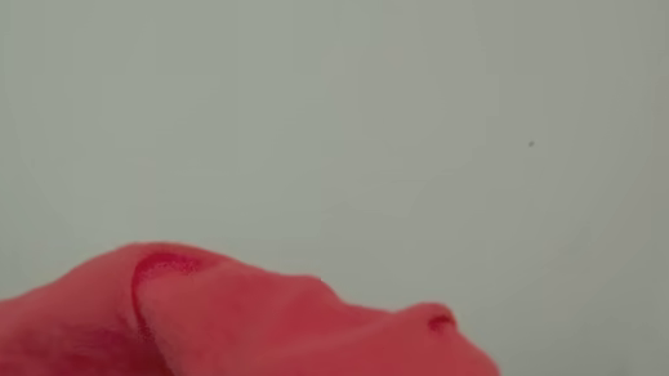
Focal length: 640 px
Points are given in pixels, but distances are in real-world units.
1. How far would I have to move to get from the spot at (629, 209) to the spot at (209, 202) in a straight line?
0.39 m
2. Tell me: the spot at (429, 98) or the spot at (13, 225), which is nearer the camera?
The spot at (13, 225)
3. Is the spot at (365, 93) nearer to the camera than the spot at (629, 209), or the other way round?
The spot at (365, 93)
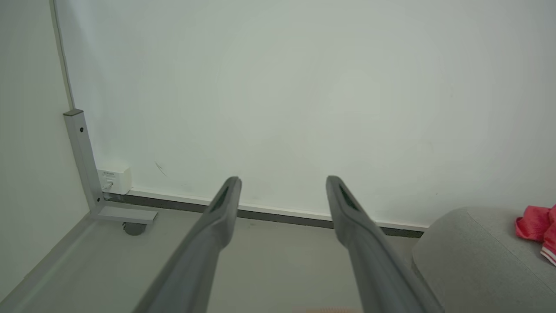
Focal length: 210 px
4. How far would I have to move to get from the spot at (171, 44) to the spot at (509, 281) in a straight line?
0.95 m
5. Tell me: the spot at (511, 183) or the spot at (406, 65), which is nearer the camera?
The spot at (406, 65)
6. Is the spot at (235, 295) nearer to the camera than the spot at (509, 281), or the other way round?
The spot at (509, 281)
